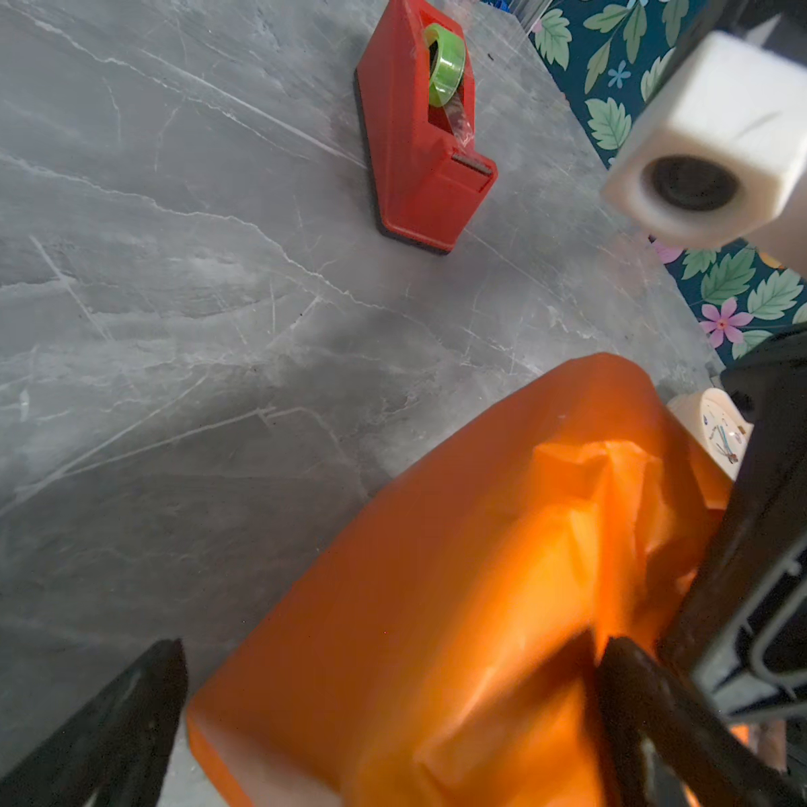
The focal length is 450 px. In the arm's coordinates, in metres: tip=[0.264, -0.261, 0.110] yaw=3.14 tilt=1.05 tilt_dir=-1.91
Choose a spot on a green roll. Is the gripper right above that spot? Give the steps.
Green roll: pixel (445, 46)
Spot straight below the gripper: (391, 670)
Offset right in the image ≈ 0.055 m
Offset up in the image ≈ 0.331 m
Image right, in the arm's axes = (cos(yaw), sin(yaw)) = (cos(3.14), sin(3.14)) = (-1.000, 0.002)
Image up, in the arm's axes = (-sin(yaw), cos(yaw)) = (-0.002, -1.000)
Move = offset right × image right + offset up × image up = 0.055 × (-1.000, 0.002) + 0.331 × (-0.002, -1.000) = (-0.056, -0.331) m
Goal = tip + move = (0.264, -0.261) + (-0.056, -0.331) = (0.208, -0.592) m
Length of the move = √((-0.056)² + (-0.331)²) = 0.336 m
Lined up (within 0.02 m)? 0.336 ≥ 0.02, so no
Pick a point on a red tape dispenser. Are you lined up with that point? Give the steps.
Red tape dispenser: pixel (414, 82)
Spot straight below the gripper: (391, 670)
Offset right in the image ≈ 0.042 m
Offset up in the image ≈ 0.307 m
Image right, in the arm's axes = (cos(yaw), sin(yaw)) = (cos(3.14), sin(3.14)) = (-1.000, 0.002)
Image up, in the arm's axes = (-sin(yaw), cos(yaw)) = (-0.002, -1.000)
Move = offset right × image right + offset up × image up = 0.042 × (-1.000, 0.002) + 0.307 × (-0.002, -1.000) = (-0.043, -0.307) m
Goal = tip + move = (0.264, -0.261) + (-0.043, -0.307) = (0.221, -0.568) m
Length of the move = √((-0.043)² + (-0.307)²) = 0.310 m
Lined up (within 0.02 m)? 0.310 ≥ 0.02, so no
